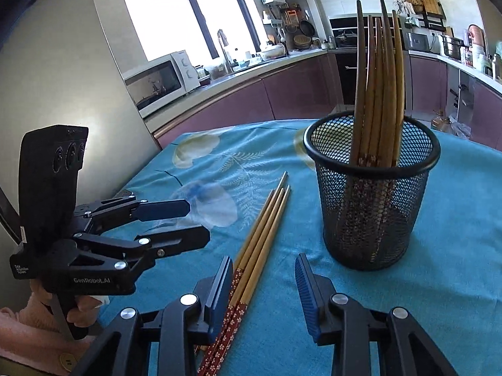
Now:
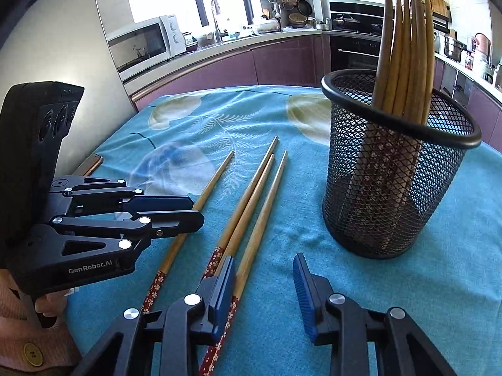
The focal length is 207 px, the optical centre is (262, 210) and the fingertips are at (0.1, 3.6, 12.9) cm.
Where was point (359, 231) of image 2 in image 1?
[350, 248]
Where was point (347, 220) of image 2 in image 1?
[340, 239]
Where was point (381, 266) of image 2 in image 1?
[371, 276]
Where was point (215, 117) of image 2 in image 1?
[233, 155]
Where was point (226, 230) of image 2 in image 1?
[240, 252]
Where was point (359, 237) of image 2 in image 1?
[351, 252]
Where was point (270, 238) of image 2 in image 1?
[280, 258]
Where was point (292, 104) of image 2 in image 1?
[299, 139]
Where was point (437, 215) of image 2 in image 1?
[426, 226]
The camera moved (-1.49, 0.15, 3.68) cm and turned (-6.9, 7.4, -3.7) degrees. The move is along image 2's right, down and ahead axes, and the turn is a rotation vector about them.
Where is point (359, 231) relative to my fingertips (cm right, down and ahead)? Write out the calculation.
Same point in image 1: (350, 248)
Lens distortion: small
With the camera's turn undone = (350, 248) rotated by (6.9, -7.4, 3.7) degrees = (317, 226)
Disparity in x = 317 - 359 = -42 px
Pixels from centre = 317 - 262 = 55 px
Depth = (focal length * move right - pixels from centre * move ahead) / disparity = (207 * (-1.49) - 55 * 3.68) / (-42) = (-308.43 - 202.4) / (-42) = -510.83 / (-42) = 12.2 cm
Right of the camera ~ 6.3 cm
Down from the camera ~ 1.3 cm
From the fingertips = (right, down, depth) - fingertips = (6.3, 1.3, 12.2) - (0.1, 3.6, 12.9) = (6.2, -2.3, -0.7) cm
If I closed now, would that point be between the fingertips? no
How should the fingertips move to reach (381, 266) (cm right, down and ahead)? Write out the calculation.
Same point in image 1: (371, 276)
Lens distortion: noticeable, but triangulation still works here
With the camera's turn undone = (371, 276) rotated by (6.9, -7.4, 3.7) degrees = (333, 252)
Disparity in x = 333 - 381 = -48 px
Pixels from centre = 333 - 262 = 71 px
Depth = (focal length * move right - pixels from centre * move ahead) / disparity = (207 * (-1.49) - 71 * 3.68) / (-48) = (-308.43 - 261.28) / (-48) = -569.71 / (-48) = 11.9 cm
Right of the camera ~ 8.0 cm
Down from the camera ~ 3.7 cm
From the fingertips = (right, down, depth) - fingertips = (8.0, 3.7, 11.9) - (0.1, 3.6, 12.9) = (7.9, 0.1, -1.0) cm
If I closed now, would that point be between the fingertips? no
